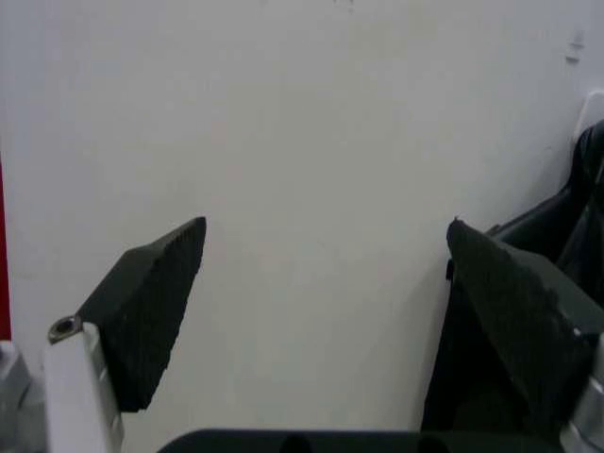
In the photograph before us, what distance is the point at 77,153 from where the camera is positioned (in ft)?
1.32

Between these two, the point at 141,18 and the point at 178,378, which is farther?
the point at 178,378

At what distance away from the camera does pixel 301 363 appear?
1.476 feet

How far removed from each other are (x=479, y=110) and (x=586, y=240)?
0.549 feet

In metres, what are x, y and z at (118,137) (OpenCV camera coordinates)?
(-0.242, -0.093, 0.398)

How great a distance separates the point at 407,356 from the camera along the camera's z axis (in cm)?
44.4

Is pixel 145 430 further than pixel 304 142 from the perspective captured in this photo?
Yes

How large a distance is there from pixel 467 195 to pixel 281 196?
0.25m

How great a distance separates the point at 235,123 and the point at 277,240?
0.420 ft

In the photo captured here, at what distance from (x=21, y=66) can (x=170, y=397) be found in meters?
0.39

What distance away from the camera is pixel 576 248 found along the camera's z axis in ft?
1.20

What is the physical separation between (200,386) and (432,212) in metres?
0.39

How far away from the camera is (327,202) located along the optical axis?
1.339 feet

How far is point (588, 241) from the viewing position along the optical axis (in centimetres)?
36.0

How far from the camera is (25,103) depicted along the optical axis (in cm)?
39.4

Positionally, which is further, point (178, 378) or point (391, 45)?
point (178, 378)

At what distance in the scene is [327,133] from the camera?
1.289ft

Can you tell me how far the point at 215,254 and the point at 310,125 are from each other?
0.605 ft

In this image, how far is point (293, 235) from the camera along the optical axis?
417 millimetres

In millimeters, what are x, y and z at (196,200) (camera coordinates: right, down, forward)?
(-141, -31, 411)

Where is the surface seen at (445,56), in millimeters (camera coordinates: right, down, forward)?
(178, -162, 374)
